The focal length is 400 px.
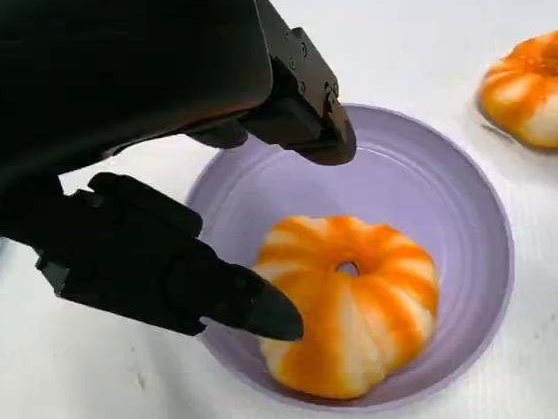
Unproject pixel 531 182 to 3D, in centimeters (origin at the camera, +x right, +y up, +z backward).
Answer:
(16.6, 1.8, -25.7)

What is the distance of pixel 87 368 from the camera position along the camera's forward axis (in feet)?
0.797

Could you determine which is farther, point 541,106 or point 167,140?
point 167,140

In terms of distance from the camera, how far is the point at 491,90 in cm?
27.2

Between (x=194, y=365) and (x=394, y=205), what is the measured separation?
16.0cm

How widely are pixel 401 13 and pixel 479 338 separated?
0.277m

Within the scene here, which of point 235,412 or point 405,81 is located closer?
point 235,412

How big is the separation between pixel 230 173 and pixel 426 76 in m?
0.173

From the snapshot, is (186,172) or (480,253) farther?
(186,172)

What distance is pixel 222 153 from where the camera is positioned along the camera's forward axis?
269mm

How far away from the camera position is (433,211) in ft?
0.822

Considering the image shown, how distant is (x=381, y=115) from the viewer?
10.47 inches

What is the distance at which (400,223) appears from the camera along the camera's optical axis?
25.3cm

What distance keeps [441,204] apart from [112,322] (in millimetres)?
224

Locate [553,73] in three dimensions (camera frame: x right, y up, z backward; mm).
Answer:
(188, 93, -264)

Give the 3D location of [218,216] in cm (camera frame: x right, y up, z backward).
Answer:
(-4.1, -0.5, -26.7)

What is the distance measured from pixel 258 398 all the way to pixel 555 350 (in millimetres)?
165

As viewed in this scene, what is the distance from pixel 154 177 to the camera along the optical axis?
299 millimetres

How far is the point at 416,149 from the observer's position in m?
0.261

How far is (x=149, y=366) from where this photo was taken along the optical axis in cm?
23.9

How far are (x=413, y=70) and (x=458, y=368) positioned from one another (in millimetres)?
224
